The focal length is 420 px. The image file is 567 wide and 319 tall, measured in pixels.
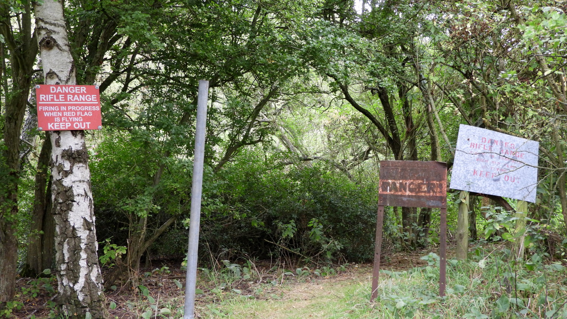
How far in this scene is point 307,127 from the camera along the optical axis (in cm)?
1345

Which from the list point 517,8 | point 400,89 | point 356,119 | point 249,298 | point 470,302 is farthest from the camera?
point 356,119

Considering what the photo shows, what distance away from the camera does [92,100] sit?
4.40 metres

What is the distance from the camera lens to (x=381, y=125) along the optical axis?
10211 mm

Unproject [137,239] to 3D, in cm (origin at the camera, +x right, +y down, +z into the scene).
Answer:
(-216, 119, 622)

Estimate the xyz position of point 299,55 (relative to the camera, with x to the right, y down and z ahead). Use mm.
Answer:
(250, -1585, 6379)

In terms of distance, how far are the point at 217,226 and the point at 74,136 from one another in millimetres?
3979

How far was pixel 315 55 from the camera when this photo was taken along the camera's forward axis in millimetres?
6320

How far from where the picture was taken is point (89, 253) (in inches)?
174

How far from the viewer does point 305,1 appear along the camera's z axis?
636cm

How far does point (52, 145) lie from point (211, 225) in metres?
4.13

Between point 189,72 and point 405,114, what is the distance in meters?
5.32

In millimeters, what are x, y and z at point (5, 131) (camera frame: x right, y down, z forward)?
(-3539, -361, 5344)

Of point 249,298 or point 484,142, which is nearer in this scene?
point 484,142

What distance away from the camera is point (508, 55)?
17.5 feet

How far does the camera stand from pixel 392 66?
7.74 metres

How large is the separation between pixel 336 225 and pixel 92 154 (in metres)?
4.87

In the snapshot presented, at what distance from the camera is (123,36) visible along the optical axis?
5.87m

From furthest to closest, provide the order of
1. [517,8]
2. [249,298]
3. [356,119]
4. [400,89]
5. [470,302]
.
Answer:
[356,119] > [400,89] > [249,298] > [517,8] > [470,302]

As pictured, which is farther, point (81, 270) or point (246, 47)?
point (246, 47)

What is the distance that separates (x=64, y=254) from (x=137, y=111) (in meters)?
4.01

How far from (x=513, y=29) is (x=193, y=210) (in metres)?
4.32
